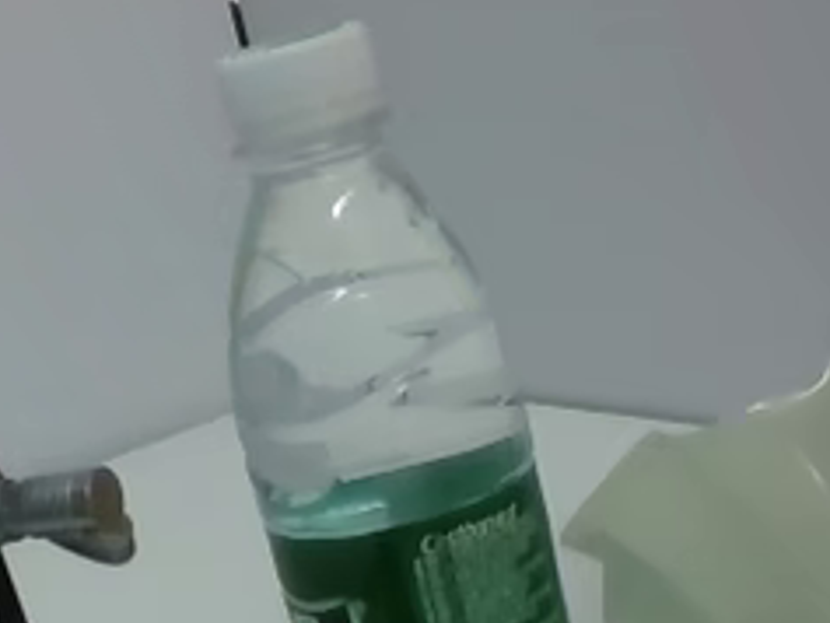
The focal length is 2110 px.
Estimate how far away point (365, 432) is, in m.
0.423
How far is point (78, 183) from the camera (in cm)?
87.5
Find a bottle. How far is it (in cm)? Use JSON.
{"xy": [379, 418], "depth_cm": 42.2}
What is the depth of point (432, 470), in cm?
42.4
